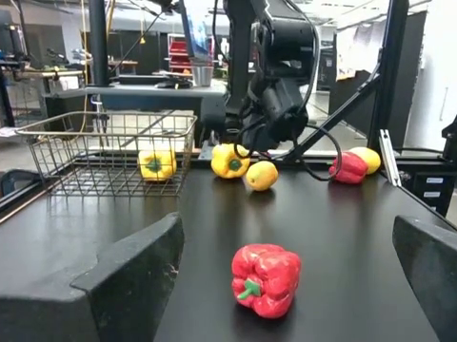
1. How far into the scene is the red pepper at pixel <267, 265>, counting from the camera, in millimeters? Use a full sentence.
Along the camera's viewing axis, the red pepper at pixel <267, 265> is 305 mm out.
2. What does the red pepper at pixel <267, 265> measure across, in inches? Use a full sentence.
The red pepper at pixel <267, 265> has a width of 2.7 in.
